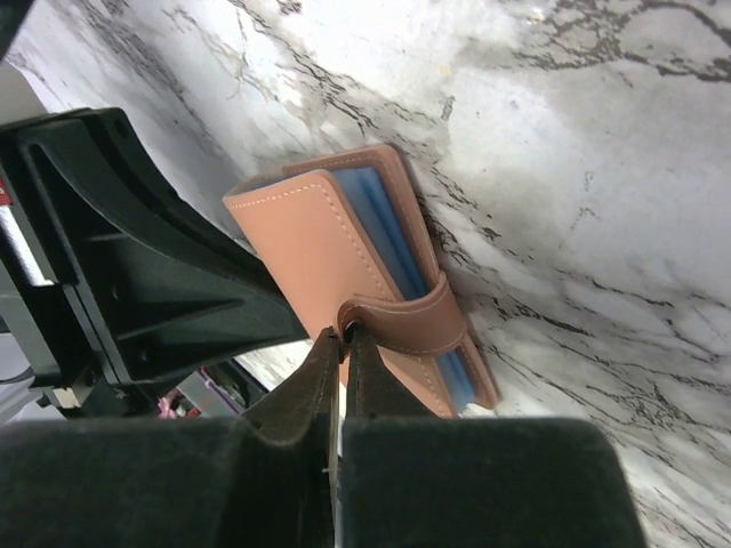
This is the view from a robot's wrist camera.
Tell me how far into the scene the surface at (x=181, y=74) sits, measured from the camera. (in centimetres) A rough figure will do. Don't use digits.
Seventeen centimetres.
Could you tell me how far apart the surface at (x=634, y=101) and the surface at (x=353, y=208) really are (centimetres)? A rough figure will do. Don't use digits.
Seven centimetres.
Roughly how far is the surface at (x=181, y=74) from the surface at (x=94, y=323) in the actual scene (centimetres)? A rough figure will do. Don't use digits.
Ten centimetres.
